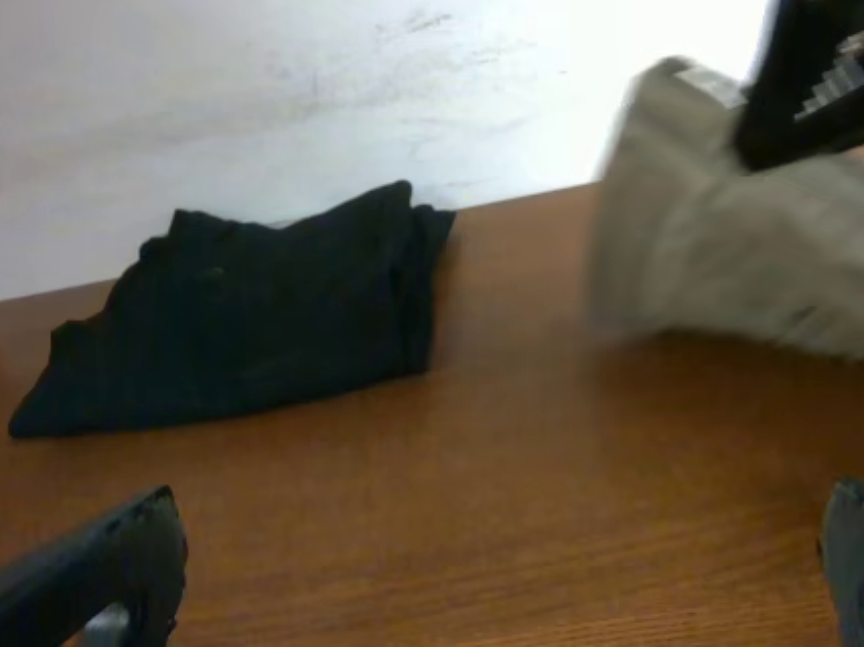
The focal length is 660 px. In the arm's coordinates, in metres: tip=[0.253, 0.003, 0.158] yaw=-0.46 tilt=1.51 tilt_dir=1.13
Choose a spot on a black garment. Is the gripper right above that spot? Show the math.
Black garment: at (258, 319)
Where the gripper would land: below the image
Error right in the image ≈ -0.215 m
Error up in the image ≈ 0.340 m
Image right, in the arm's axes = (cos(yaw), sin(yaw)) = (cos(-0.46), sin(-0.46)) = (0.896, -0.444)
Image up, in the arm's axes = (-sin(yaw), cos(yaw)) = (0.444, 0.896)
Move = error right × image right + error up × image up = -0.215 × (0.896, -0.444) + 0.340 × (0.444, 0.896) = (-0.042, 0.400) m
New position = tip + move = (0.253, 0.003) + (-0.042, 0.400) = (0.211, 0.403) m
Distance to move = √((-0.042)² + 0.400²) = 0.402 m
Lined up (within 0.02 m)? 0.402 ≥ 0.02, so no
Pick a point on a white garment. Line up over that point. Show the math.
White garment: at (832, 254)
Where the gripper would land: below the image
Error right in the image ≈ 0.132 m
Error up in the image ≈ 0.197 m
Image right, in the arm's axes = (cos(yaw), sin(yaw)) = (cos(-0.46), sin(-0.46)) = (0.896, -0.444)
Image up, in the arm's axes = (-sin(yaw), cos(yaw)) = (0.444, 0.896)
Move = error right × image right + error up × image up = 0.132 × (0.896, -0.444) + 0.197 × (0.444, 0.896) = (0.206, 0.118) m
New position = tip + move = (0.253, 0.003) + (0.206, 0.118) = (0.459, 0.121) m
Distance to move = √(0.206² + 0.118²) = 0.237 m
Lined up already (within 0.02 m)? 0.237 ≥ 0.02, so no
